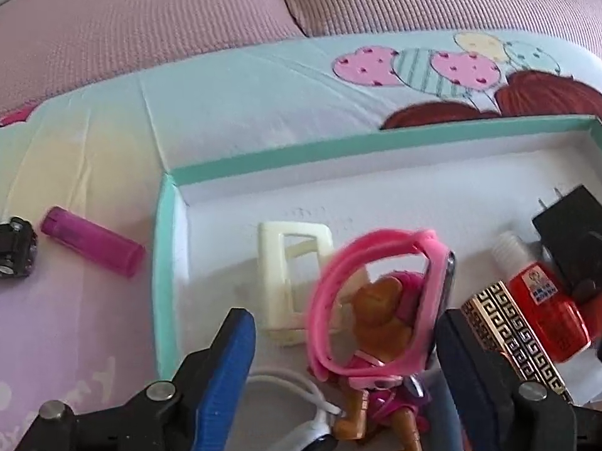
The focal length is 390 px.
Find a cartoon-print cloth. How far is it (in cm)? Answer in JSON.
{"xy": [53, 326], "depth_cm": 16.6}
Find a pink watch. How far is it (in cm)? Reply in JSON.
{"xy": [381, 244], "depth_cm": 13.9}
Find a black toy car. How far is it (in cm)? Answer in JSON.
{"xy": [15, 244], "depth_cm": 16.6}
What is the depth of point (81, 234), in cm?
18.9
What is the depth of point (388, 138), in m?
0.211
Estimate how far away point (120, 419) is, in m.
0.061
